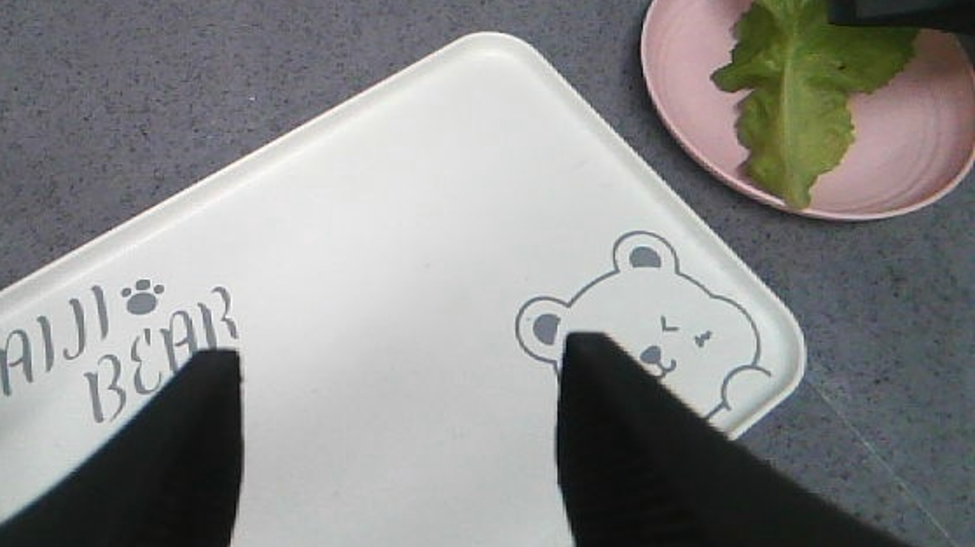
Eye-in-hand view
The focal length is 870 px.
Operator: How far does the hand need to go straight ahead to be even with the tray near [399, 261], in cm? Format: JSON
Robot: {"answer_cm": 30.5}
